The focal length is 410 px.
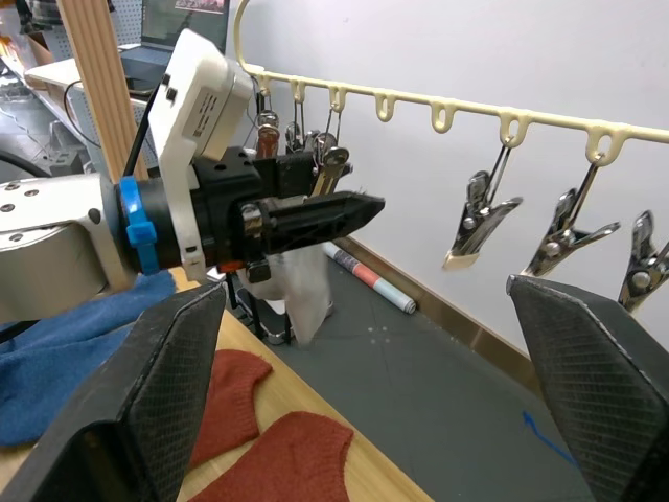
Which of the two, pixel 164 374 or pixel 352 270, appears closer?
pixel 164 374

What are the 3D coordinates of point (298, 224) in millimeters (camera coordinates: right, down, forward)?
(-19, -12, 219)

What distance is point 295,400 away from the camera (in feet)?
1.143

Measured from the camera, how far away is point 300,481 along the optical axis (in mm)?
291

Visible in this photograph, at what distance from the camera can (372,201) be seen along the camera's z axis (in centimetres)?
23.7

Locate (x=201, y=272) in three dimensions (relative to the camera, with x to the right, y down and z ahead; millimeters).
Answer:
(-68, 13, 209)

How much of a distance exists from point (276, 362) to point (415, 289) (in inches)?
38.45

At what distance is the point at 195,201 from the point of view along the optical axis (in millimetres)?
194

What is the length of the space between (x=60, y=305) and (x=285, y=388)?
219mm

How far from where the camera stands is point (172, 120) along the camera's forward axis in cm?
16.4

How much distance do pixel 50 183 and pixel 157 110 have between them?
0.061 metres

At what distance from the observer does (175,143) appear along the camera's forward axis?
169 millimetres

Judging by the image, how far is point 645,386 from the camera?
61 mm

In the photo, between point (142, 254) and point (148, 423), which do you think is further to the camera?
point (142, 254)

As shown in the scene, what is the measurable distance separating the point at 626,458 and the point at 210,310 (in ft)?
0.270

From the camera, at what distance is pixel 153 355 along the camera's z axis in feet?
0.221

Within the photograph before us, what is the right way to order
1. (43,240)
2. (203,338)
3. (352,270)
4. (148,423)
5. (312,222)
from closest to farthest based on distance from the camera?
(148,423)
(203,338)
(43,240)
(312,222)
(352,270)

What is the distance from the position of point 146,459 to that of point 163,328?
21 millimetres

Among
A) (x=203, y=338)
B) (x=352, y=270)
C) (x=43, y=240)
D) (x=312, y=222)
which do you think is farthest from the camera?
(x=352, y=270)

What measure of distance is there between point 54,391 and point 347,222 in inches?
11.50

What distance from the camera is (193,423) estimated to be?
0.081 m

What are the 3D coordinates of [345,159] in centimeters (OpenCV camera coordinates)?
(0.7, -5.3, 24.7)

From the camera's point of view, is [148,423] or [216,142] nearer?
[148,423]
